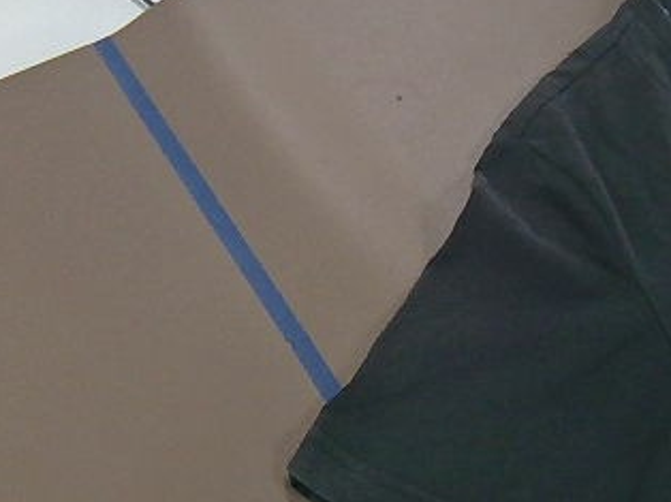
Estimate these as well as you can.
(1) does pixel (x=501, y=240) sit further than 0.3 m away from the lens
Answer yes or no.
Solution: Yes
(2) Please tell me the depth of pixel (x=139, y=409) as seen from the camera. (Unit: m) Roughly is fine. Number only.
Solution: 0.46
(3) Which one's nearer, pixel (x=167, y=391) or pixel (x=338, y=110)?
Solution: pixel (x=167, y=391)
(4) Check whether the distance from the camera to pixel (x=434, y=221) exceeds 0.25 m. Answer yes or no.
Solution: Yes
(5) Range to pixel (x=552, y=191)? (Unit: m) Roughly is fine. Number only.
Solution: 0.51
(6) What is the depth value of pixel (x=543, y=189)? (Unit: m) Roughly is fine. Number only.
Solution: 0.51
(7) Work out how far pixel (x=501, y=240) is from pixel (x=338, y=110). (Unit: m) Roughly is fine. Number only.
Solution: 0.12
